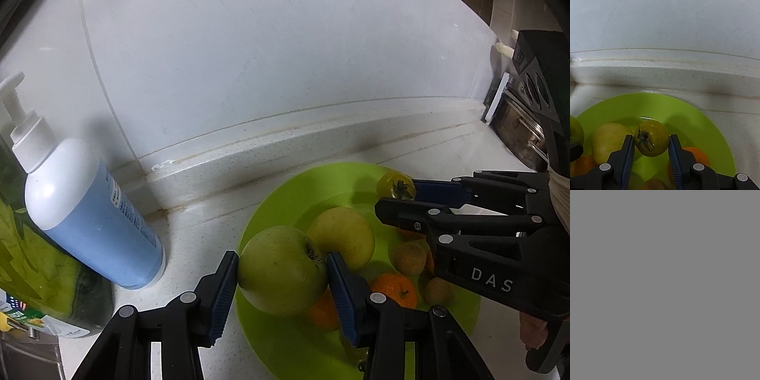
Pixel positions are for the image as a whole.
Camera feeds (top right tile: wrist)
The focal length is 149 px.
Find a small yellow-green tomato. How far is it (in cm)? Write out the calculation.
Location: (653, 138)
Edges: (641, 122), (661, 154)
Span in the image = sqrt((661 - 641)^2 + (154 - 122)^2) = 38 px
Actual span ≈ 2.9 cm
Distance from the camera = focal length * actual span / span in the image = 149 * 2.9 / 38 = 11.4 cm
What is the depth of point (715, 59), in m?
0.179
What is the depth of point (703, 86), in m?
0.205
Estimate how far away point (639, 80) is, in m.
0.224
